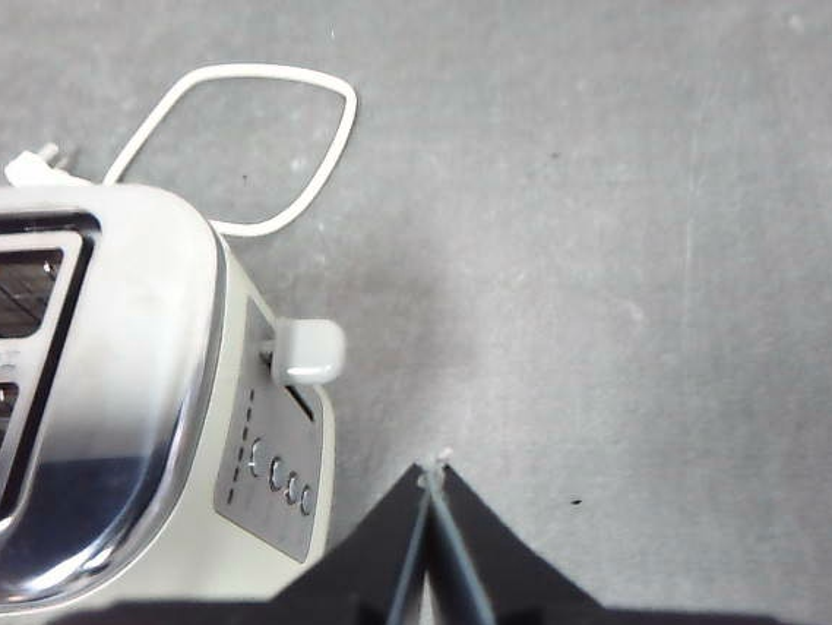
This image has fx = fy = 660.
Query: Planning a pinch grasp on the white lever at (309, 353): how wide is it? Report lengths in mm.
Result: ~29 mm
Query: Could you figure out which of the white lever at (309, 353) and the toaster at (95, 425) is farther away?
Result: The white lever
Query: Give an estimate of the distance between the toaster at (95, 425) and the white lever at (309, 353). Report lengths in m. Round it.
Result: ~0.08 m
